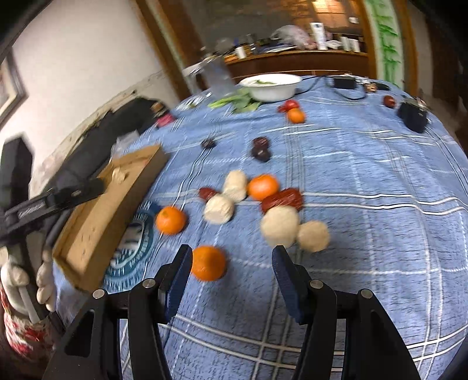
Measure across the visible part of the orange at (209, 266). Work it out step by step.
Actual span ≈ 3.3 cm
Opposite edges: (208, 282), (211, 245)
Apparent span = √((211 - 208)² + (282 - 245)²) = 37 px
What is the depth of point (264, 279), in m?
0.144
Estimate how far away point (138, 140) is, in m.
0.497
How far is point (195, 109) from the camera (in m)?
0.534
